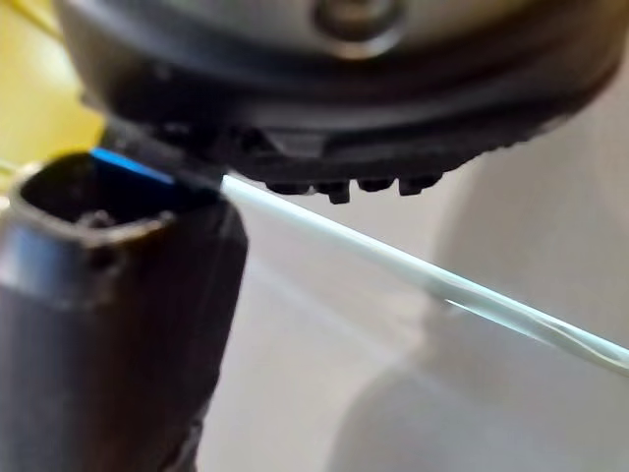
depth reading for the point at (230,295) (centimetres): 7.3
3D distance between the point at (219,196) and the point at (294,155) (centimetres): 1.8
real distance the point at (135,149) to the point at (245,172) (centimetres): 2.2
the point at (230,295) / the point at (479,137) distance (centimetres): 6.5
